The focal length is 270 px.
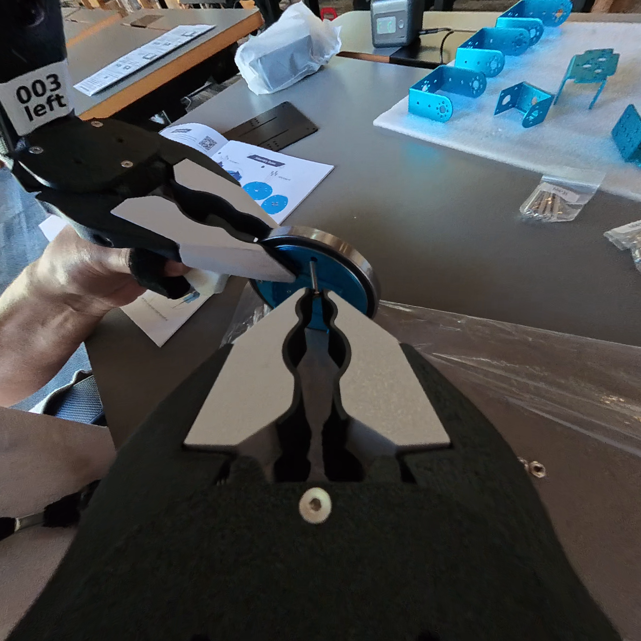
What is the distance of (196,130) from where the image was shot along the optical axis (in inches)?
17.03

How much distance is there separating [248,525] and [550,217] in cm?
29.3

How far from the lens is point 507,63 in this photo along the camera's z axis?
13.62 inches

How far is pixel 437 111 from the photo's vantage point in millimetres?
315

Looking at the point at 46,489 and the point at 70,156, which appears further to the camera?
the point at 46,489

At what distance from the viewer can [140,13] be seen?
4.391ft

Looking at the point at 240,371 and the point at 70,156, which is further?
the point at 70,156

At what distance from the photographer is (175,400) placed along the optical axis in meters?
0.075

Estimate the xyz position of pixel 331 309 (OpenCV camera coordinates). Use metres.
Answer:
(0.005, -0.005, 0.120)

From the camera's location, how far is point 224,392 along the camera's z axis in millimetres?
77

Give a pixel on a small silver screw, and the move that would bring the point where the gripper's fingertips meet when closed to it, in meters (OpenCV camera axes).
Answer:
[313, 279], offset (-0.003, -0.009, 0.004)

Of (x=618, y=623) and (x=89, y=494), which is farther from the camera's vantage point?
(x=89, y=494)

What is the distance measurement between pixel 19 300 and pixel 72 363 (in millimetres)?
1483

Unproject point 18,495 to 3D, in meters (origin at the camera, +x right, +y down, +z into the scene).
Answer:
(-0.202, 0.117, 0.180)

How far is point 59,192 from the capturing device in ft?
0.463

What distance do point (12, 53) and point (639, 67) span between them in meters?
0.520

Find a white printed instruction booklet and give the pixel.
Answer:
(277,180)

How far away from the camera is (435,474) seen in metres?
0.058

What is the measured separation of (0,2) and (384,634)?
22.5cm
